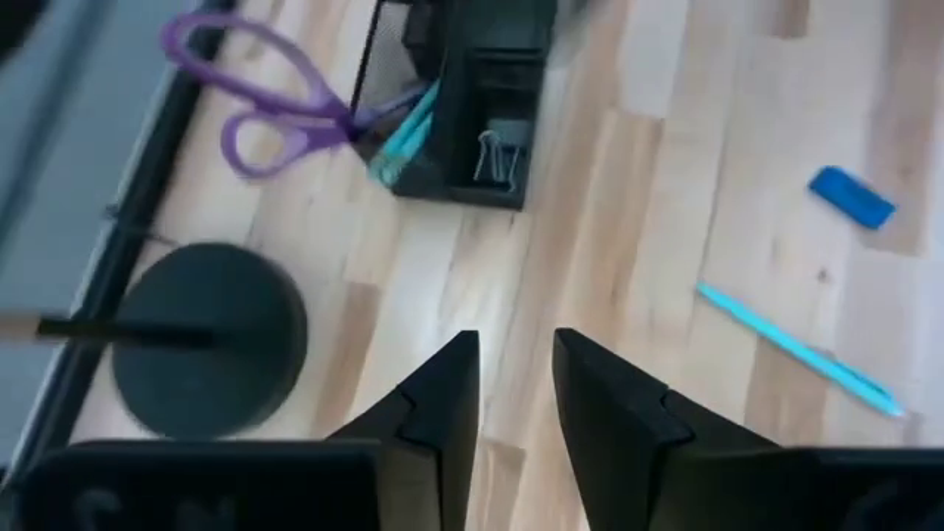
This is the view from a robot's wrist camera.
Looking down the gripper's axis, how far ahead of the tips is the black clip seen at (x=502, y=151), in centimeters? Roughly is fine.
28 cm

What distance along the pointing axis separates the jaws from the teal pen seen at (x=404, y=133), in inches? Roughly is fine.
8 in

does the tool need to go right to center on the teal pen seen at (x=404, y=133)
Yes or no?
no

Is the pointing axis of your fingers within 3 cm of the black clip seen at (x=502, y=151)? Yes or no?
yes

